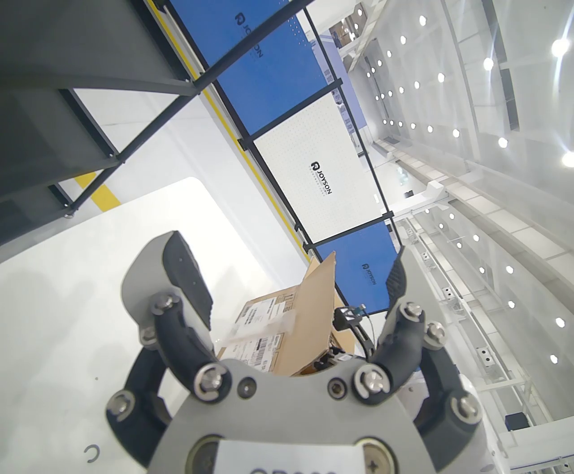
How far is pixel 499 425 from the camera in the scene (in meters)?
4.24

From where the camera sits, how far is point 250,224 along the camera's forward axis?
6.597ft

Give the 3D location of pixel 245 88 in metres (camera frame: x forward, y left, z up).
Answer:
(2.129, 0.468, 1.512)

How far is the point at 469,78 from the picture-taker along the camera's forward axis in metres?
3.70

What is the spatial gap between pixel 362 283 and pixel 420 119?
16.177 feet

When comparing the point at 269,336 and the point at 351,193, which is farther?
the point at 351,193

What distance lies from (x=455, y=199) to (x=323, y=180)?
14.519ft

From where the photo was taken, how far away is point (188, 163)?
5.041 ft

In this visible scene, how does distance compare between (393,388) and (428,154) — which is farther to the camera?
(428,154)

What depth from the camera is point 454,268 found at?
18.459 feet

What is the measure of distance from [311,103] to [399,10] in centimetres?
448.9

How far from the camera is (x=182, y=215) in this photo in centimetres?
47.2

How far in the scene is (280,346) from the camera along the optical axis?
1.163 ft

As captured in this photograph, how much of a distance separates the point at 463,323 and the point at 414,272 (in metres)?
6.76

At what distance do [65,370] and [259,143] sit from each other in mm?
2483

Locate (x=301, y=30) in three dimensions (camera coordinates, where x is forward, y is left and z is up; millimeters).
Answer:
(1801, -78, 1833)

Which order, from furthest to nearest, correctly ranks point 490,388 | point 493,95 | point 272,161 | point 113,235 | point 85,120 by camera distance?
point 490,388 > point 493,95 > point 272,161 > point 85,120 > point 113,235

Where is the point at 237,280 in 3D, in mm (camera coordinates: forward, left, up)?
(553, 140, -112)

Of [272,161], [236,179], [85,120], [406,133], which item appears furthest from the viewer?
[406,133]

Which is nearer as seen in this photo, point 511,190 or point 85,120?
point 85,120

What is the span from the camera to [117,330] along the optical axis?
11.52 inches

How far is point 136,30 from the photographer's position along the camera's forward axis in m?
0.40

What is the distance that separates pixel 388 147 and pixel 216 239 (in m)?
6.42
